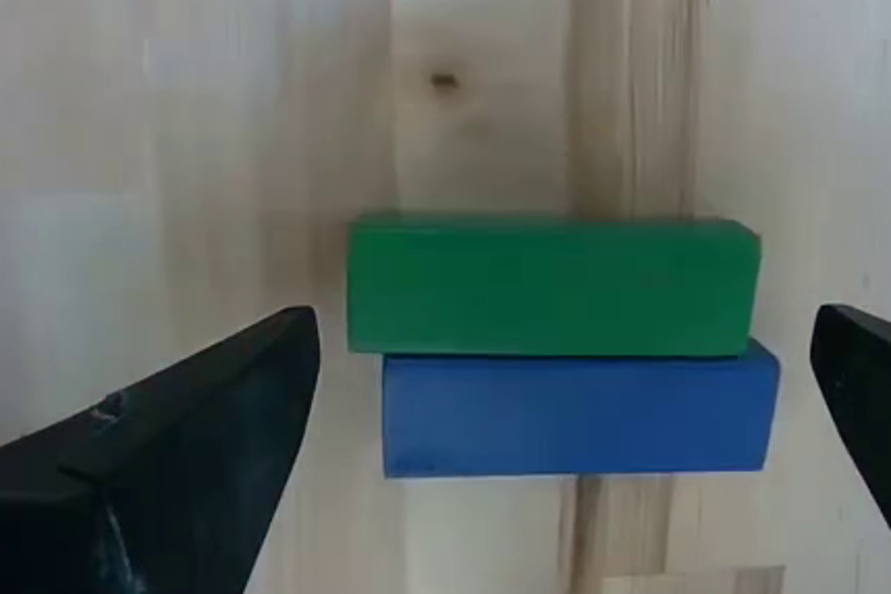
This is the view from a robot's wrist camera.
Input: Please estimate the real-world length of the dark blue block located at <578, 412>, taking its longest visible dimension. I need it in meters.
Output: 0.074 m
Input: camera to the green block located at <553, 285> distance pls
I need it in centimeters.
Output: 12.0 cm
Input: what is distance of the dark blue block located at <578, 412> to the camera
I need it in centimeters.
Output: 12.5 cm
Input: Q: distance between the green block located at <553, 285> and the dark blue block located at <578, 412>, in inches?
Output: 1.0 in
